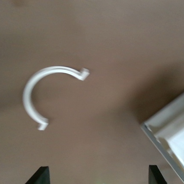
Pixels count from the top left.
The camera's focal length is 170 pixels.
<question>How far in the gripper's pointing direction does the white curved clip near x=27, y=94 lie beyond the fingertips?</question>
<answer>0.236m</answer>
